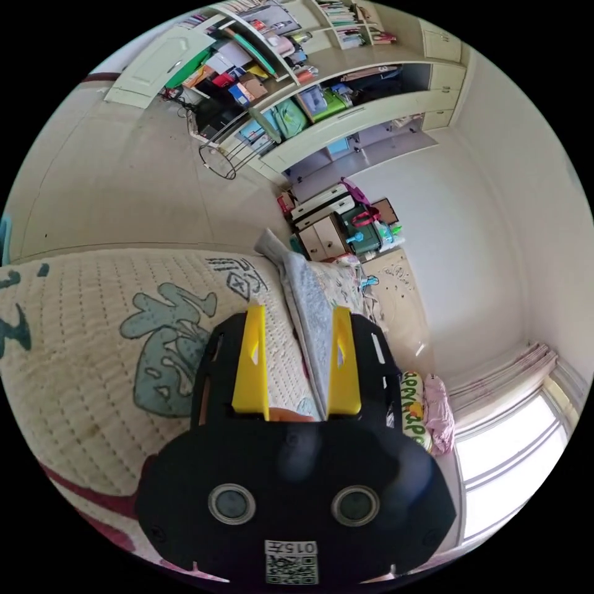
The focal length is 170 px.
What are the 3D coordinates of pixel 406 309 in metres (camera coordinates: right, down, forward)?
(1.579, 0.080, 2.328)

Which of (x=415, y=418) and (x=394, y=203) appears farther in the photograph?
(x=394, y=203)

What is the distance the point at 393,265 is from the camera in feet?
7.560

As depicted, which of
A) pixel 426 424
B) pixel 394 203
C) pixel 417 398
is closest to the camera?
pixel 426 424

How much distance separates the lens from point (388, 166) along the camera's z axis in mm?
2005

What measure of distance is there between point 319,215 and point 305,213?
0.652ft

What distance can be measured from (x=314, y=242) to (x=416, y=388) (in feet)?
7.681

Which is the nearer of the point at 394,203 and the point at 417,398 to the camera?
the point at 417,398

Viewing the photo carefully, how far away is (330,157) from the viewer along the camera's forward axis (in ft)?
7.371

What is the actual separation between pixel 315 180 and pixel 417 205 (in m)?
1.675

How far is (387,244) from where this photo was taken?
7.147 ft

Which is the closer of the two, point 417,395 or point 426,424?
point 426,424

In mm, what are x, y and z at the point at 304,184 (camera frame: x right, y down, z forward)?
(67, -2024, 2530)

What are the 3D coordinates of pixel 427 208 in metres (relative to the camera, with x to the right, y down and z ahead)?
(1.918, -1.455, 1.980)

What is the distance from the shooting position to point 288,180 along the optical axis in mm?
2600

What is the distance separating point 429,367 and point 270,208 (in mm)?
3370

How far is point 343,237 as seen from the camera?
6.574ft

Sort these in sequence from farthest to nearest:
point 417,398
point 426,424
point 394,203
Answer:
point 394,203 > point 417,398 > point 426,424

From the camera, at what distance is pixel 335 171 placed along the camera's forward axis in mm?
2310

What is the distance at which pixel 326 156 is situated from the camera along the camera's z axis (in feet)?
7.482

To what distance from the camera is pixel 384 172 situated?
2.062 metres

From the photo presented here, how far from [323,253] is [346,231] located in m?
0.478

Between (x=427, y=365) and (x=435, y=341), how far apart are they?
0.419 m
